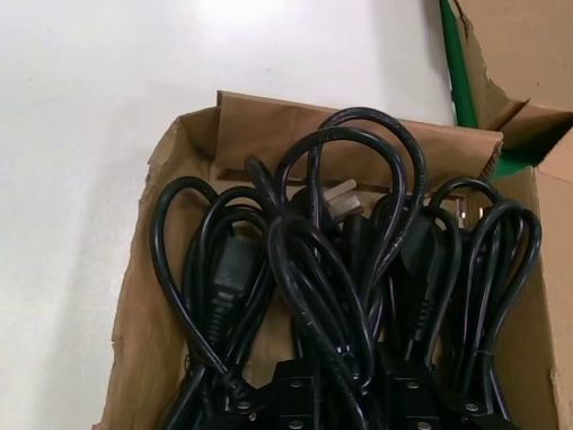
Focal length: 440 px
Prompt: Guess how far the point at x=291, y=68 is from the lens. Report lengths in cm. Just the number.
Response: 32.6

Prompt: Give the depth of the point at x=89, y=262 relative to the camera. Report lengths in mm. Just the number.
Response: 264

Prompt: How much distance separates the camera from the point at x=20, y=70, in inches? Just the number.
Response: 11.9

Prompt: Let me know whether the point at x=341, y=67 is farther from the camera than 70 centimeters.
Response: no

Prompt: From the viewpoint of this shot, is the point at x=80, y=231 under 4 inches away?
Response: no

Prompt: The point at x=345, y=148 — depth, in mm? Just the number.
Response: 264

